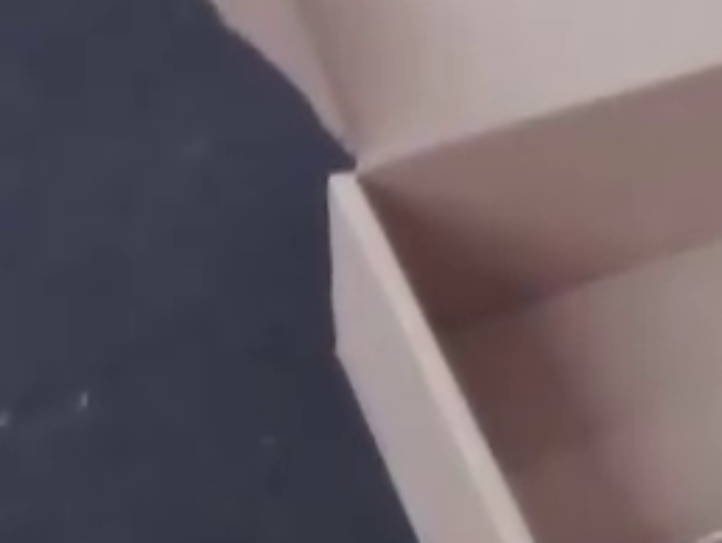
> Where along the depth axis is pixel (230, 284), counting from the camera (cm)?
47.9 centimeters
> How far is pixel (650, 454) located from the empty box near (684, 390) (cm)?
2.5 centimeters
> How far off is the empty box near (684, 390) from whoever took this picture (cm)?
45.5 centimeters
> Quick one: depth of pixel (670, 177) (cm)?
44.5 centimeters
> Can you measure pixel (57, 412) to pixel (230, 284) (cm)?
6.8 centimeters
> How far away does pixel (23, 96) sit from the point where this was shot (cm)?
52.3 centimeters
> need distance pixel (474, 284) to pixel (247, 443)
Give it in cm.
8.1 centimeters
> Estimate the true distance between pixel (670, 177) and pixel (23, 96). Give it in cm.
22.4 centimeters
